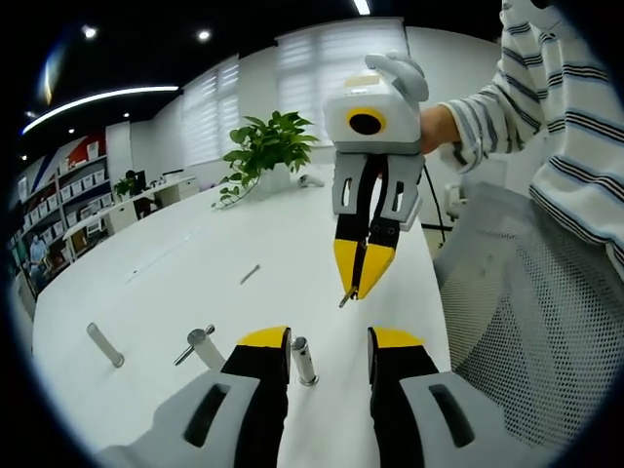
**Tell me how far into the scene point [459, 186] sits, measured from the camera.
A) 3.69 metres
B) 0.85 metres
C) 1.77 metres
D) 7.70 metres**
C)

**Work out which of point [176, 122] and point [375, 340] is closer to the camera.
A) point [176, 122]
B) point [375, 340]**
B)

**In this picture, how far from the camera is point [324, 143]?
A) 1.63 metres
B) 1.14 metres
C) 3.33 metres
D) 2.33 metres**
D)

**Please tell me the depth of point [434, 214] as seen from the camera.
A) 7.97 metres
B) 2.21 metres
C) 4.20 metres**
B)

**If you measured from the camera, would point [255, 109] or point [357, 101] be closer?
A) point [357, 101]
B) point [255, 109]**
A)

